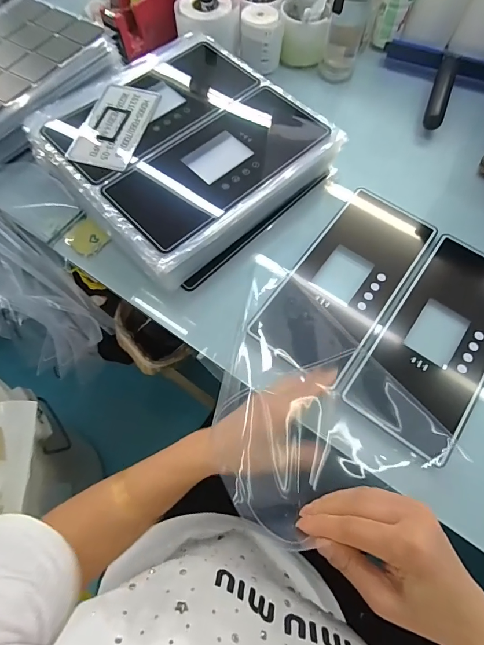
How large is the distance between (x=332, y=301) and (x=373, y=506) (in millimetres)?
258

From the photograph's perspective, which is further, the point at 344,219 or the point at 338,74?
the point at 338,74

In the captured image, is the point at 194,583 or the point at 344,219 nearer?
the point at 194,583

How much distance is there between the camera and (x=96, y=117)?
0.48 metres

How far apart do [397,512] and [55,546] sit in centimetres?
24.5

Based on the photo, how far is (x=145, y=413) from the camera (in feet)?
3.46

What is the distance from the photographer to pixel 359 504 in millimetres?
271

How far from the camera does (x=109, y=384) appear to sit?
97.3cm

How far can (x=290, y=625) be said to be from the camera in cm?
24.3

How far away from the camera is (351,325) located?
0.45 metres

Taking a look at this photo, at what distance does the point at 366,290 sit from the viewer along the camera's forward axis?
46.9 cm

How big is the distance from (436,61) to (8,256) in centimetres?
75.1

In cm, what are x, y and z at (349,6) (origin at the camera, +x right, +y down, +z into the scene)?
(16.4, -47.9, 54.6)

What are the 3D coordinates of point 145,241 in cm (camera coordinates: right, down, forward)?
(-11.0, -9.2, 41.1)

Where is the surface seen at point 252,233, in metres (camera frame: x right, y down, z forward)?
(0.015, -0.122, 0.492)

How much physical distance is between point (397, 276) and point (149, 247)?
1.040 ft

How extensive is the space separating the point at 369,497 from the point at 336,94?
0.68m

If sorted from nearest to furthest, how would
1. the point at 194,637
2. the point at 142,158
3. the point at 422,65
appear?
the point at 194,637 < the point at 142,158 < the point at 422,65

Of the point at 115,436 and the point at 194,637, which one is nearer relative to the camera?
the point at 194,637

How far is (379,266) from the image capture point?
48.1 centimetres

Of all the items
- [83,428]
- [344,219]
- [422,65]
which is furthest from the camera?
[83,428]

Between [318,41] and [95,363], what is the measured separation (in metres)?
0.85

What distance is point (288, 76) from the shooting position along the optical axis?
0.66 m
